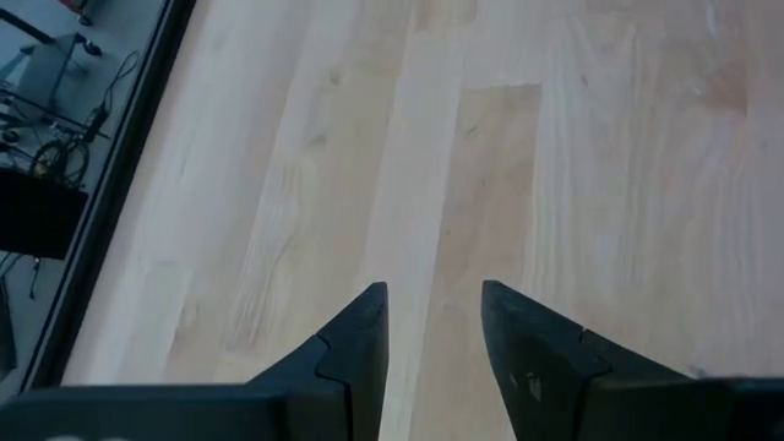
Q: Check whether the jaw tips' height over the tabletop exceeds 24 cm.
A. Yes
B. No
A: B.
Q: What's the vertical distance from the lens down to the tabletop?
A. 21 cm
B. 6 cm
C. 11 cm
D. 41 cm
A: A.
